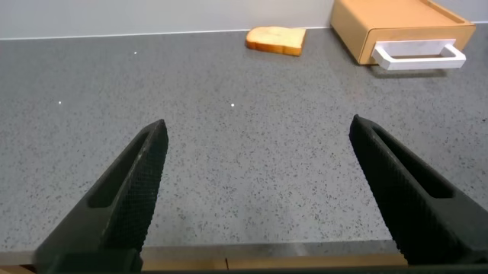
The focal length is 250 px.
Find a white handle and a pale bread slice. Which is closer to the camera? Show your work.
White handle: pixel (417, 48), depth ≈ 47.1 cm
Pale bread slice: pixel (271, 39), depth ≈ 56.4 cm
Depths: 47.1 < 56.4
Answer: white handle
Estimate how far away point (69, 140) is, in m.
0.375
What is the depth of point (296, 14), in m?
0.632
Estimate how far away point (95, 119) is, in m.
0.410
